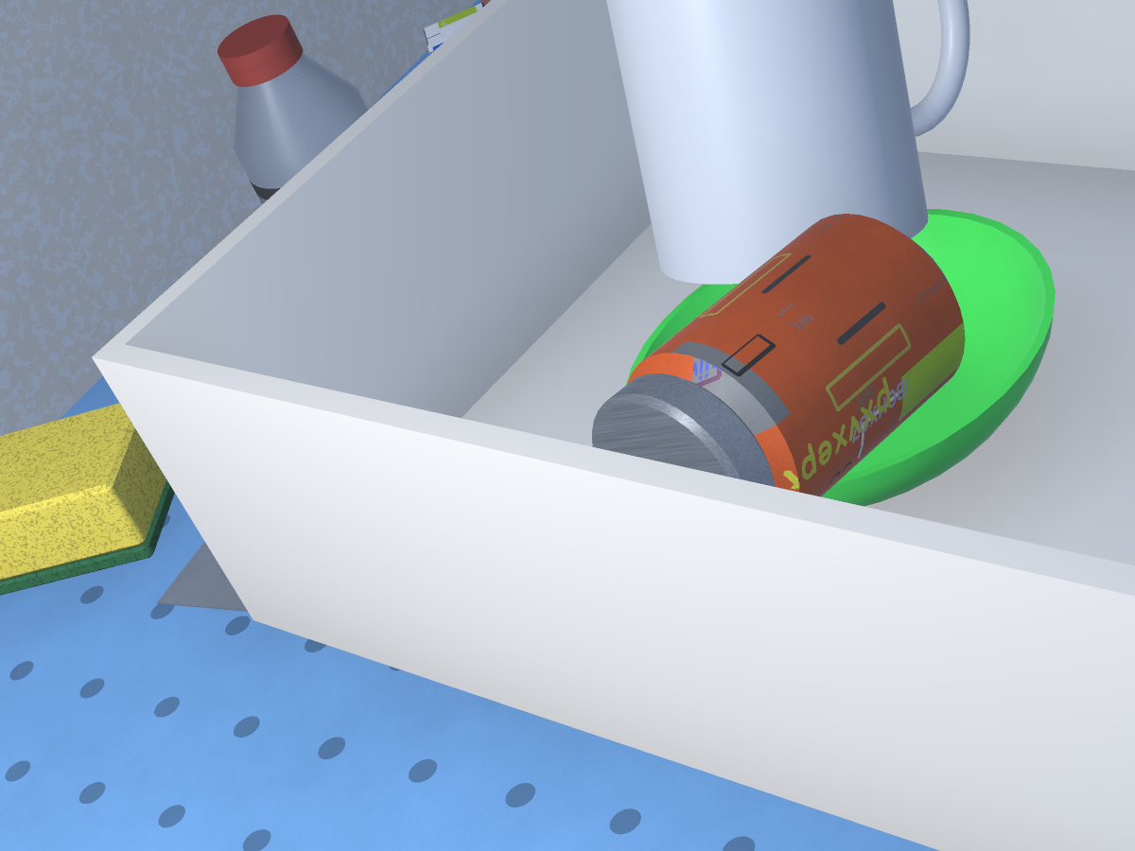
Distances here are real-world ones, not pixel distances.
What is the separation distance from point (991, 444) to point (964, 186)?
15.5 cm

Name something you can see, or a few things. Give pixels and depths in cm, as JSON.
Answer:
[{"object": "jar", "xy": [796, 362], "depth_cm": 65.6}]

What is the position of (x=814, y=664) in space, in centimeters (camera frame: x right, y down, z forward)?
(6.3, 6.1, 59.9)

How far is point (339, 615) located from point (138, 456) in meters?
0.154

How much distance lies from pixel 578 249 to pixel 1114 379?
0.237 meters

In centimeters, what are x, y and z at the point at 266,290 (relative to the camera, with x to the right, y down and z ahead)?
(-10.2, -4.6, 79.5)

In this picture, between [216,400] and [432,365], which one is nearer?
[216,400]

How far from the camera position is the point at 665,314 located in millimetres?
873

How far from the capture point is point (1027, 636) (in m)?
0.530

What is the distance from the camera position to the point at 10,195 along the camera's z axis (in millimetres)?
1309

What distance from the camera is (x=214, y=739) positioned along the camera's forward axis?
0.779m

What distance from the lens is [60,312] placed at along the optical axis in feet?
4.404

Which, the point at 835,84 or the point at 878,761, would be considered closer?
the point at 878,761

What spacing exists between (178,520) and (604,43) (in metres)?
0.244

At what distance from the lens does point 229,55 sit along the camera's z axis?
35.01 inches

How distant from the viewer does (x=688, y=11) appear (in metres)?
0.724

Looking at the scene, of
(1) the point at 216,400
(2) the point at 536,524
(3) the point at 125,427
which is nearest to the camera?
(2) the point at 536,524

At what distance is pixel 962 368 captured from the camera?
0.772 metres
